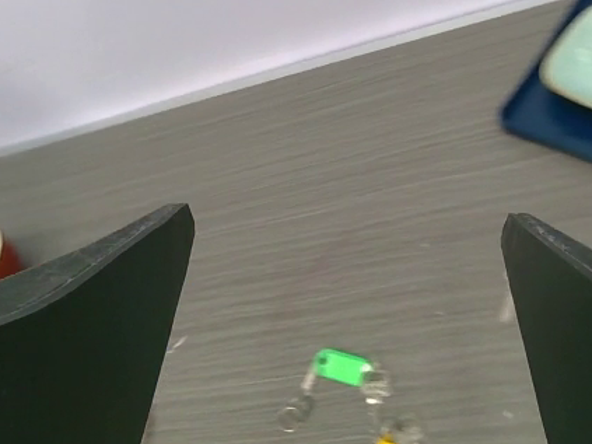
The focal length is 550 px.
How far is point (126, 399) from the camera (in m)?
0.11
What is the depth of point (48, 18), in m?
0.66
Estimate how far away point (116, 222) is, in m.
0.65
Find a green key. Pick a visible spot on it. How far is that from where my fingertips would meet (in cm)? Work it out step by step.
Where the fingertips would meet: pixel (343, 228), depth ≈ 14.9 cm
Green key: pixel (342, 366), depth ≈ 44.5 cm
Ahead = object depth − fingertip depth = 44.5 − 14.9 = 29.6 cm
Right of the fingertips ≈ -0.6 cm
Down from the fingertips ≈ 14.8 cm
Straight-line distance = √(ahead² + right² + down²) = √(29.6² + (-0.6)² + 14.8²) = 33.1 cm
